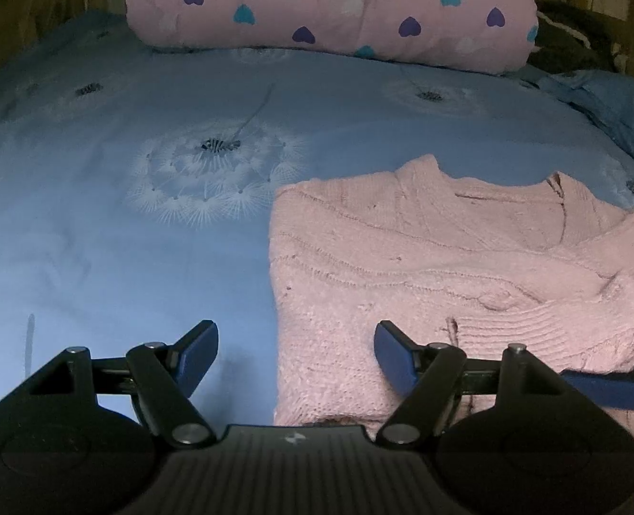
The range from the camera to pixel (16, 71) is 0.61 m.
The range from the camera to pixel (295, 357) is 0.17 m.
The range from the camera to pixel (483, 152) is 0.38 m.
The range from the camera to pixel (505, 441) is 0.05 m.
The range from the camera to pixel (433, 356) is 0.11 m.
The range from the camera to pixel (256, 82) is 0.50 m.
